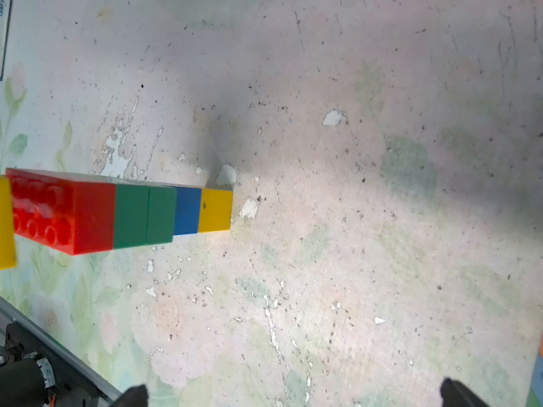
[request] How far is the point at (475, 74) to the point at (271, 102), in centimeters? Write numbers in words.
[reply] fourteen centimetres
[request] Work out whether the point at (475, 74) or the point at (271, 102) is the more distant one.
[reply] the point at (271, 102)
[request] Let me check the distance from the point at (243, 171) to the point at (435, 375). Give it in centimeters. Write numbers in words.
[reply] nineteen centimetres
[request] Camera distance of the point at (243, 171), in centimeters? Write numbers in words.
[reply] twenty-six centimetres
